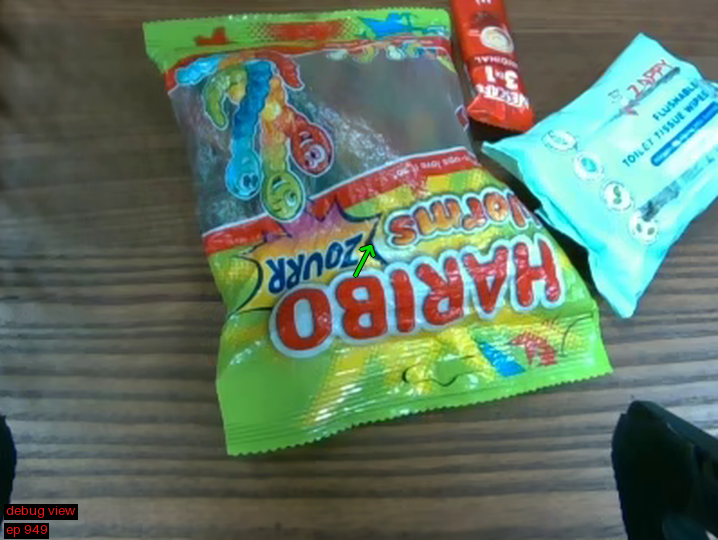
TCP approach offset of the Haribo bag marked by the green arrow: 10.6 cm
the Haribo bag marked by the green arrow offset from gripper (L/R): right by 1.9 cm
